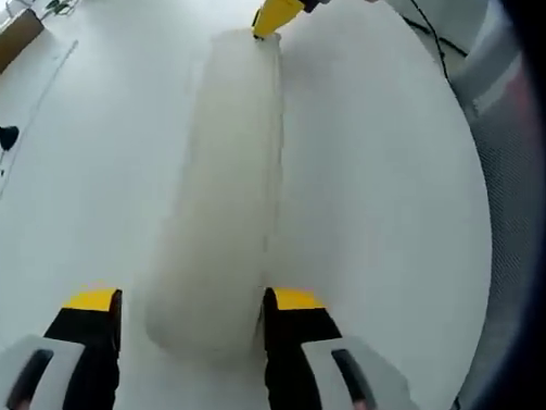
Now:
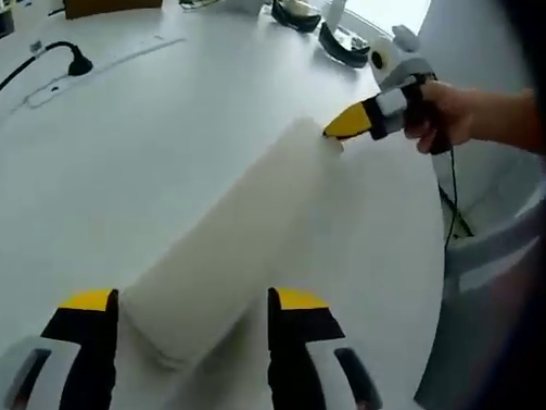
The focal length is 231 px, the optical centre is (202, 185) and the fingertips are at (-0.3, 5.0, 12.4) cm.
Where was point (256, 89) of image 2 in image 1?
[170, 36]
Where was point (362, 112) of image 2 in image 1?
out of view
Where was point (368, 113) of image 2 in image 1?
out of view
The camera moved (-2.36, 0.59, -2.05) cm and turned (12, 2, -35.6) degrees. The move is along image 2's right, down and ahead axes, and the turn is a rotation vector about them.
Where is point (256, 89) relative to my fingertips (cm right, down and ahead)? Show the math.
Same point in image 1: (170, 36)
Lens distortion: too large to triangulate
Depth ≈ 28.9 cm
Right of the camera ≈ 7.4 cm
Down from the camera ≈ -13.0 cm
Offset = (right, down, depth) − fingertips = (7.4, -13.0, 28.9) − (-0.3, 5.0, 12.4) = (7.7, -18.0, 16.5) cm
Between the fingers? no
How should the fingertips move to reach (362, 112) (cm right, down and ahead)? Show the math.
Same point in image 1: out of view, so can't triangulate
Depth ≈ 17.2 cm
Right of the camera ≈ 15.1 cm
Down from the camera ≈ -6.9 cm
Offset = (right, down, depth) − fingertips = (15.1, -6.9, 17.2) − (-0.3, 5.0, 12.4) = (15.4, -11.9, 4.8) cm
Between the fingers? no
